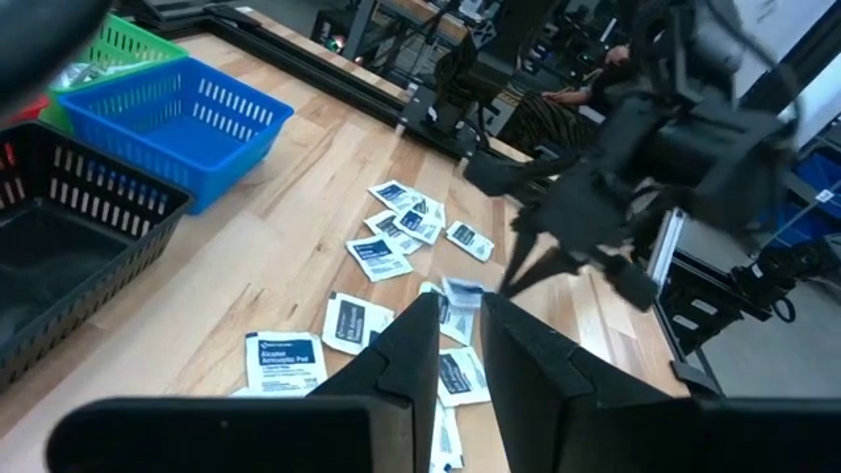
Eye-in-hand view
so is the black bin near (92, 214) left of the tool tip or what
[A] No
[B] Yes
[B] Yes

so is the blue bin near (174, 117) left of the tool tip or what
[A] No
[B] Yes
[B] Yes

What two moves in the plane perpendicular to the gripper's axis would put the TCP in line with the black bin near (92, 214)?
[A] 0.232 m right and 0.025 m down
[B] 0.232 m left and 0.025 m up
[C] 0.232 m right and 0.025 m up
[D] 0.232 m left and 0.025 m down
[D] 0.232 m left and 0.025 m down

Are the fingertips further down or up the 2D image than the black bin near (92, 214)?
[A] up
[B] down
[B] down

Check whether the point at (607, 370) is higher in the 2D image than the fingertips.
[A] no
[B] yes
[A] no

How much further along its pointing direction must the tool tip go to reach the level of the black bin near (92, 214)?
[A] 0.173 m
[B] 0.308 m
[A] 0.173 m

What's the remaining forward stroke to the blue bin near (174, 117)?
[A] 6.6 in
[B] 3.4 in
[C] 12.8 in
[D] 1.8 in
[C] 12.8 in

